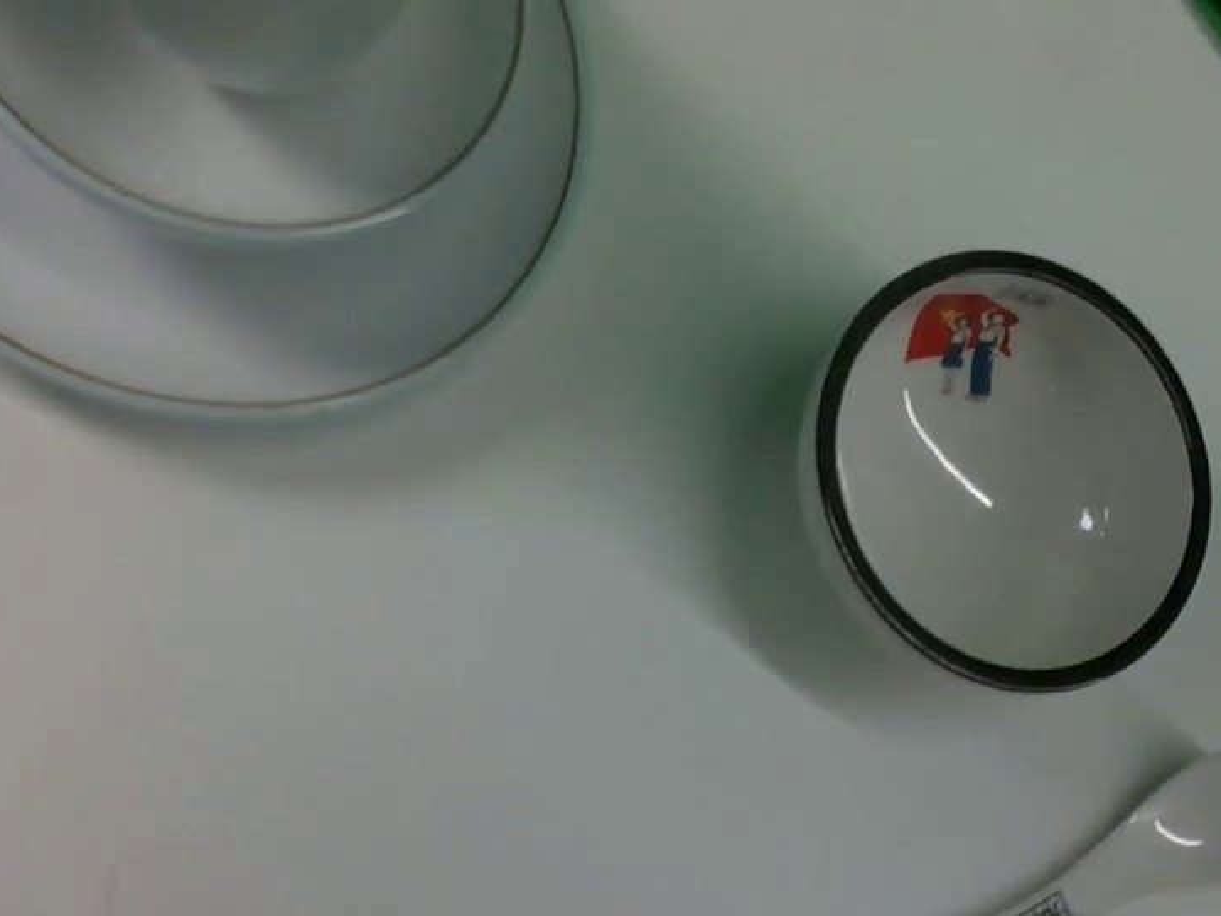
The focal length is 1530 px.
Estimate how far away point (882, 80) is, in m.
0.472
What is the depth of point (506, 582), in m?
0.399
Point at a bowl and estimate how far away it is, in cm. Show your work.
Position in the image: (1007, 495)
Edge pixels: (826, 371), (1198, 572)
Size in pixels = √((1198 - 826)² + (572 - 371)²) = 423 px
Real size ≈ 11.1 cm
Distance = focal length × real size / size in pixels = 1530 × 11.1 / 423 = 40.1 cm
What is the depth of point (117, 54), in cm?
35.0
